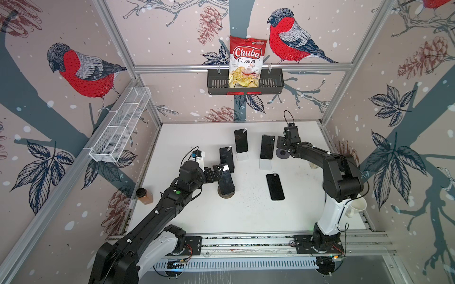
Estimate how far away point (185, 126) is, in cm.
124.8
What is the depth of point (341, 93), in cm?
106.0
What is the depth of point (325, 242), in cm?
65.1
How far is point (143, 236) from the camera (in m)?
0.450
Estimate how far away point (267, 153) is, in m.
0.963
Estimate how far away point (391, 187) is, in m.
0.735
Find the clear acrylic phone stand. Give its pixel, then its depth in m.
(265, 164), 1.008 m
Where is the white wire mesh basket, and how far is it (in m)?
(132, 106), 0.890 m
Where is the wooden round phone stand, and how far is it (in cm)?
(226, 196), 86.5 cm
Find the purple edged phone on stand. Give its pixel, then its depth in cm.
(226, 157), 93.3 cm
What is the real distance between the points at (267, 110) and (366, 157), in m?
0.623
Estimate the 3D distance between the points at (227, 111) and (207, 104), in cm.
14.5
